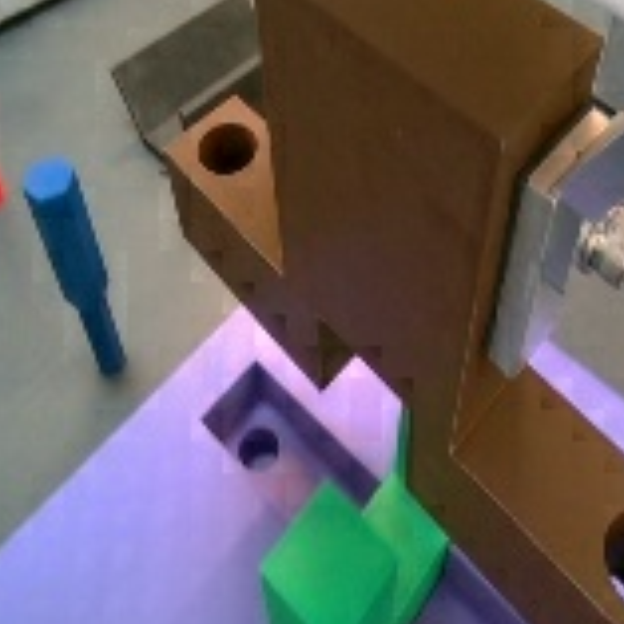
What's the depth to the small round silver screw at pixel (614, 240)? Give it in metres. About 0.103 m
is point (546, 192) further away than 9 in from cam No
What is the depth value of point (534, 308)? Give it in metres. About 0.120 m
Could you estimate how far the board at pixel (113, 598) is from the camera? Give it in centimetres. About 23.5 cm
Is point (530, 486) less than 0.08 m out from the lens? No
